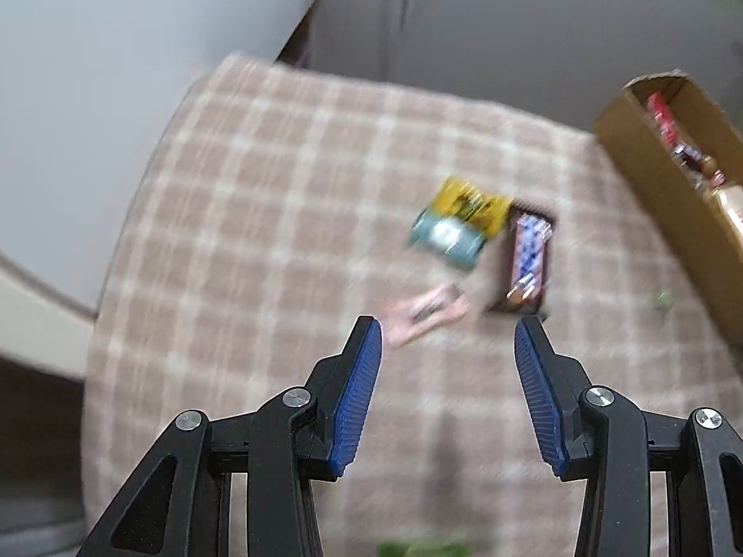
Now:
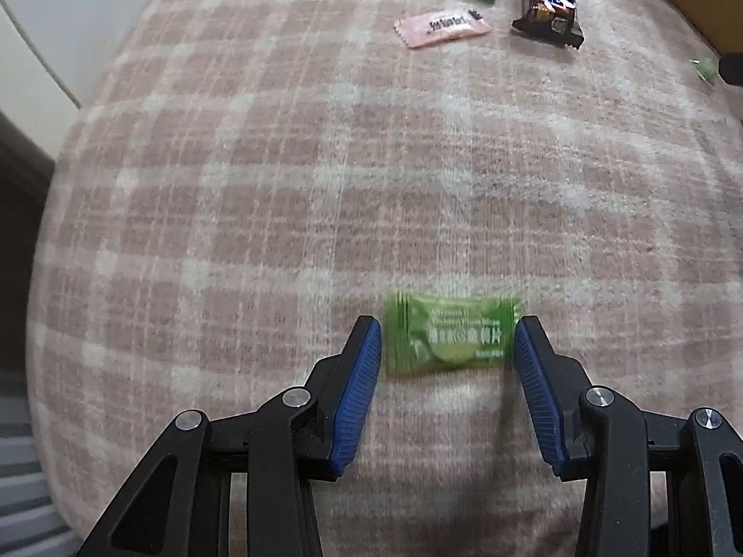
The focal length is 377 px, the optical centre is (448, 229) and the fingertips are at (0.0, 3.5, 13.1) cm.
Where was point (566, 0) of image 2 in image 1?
[536, 284]
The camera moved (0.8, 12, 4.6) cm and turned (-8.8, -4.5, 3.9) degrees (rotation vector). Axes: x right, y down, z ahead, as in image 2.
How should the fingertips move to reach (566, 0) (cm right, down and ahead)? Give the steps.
Match in image 1: (536, 284)
Lens distortion: too large to triangulate
Depth ≈ 17.4 cm
Right of the camera ≈ 6.5 cm
Down from the camera ≈ -12.7 cm
From the fingertips = (right, down, depth) - fingertips = (6.5, -12.7, 17.4) - (0.0, 3.5, 13.1) = (6.5, -16.2, 4.3) cm
Between the fingers? no
